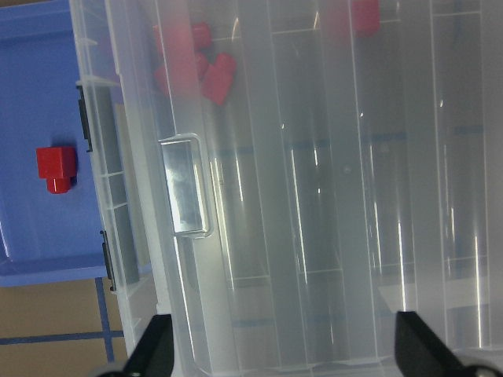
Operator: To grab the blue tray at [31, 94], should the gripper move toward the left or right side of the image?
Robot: left
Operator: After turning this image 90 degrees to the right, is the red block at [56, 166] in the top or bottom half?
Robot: top
